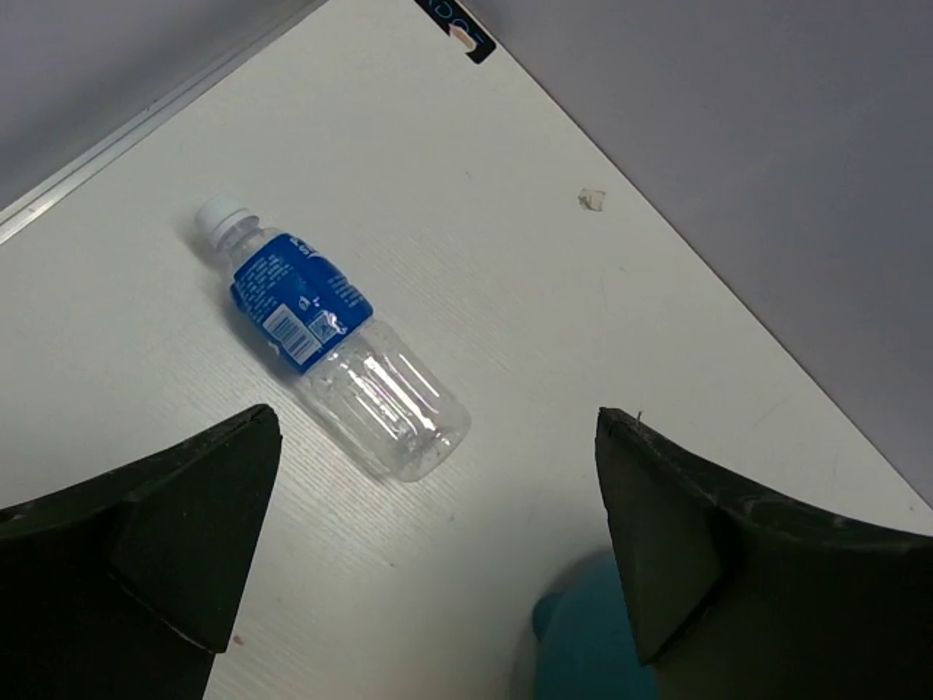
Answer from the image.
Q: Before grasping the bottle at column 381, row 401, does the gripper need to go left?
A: yes
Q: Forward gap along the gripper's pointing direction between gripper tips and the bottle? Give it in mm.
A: 144mm
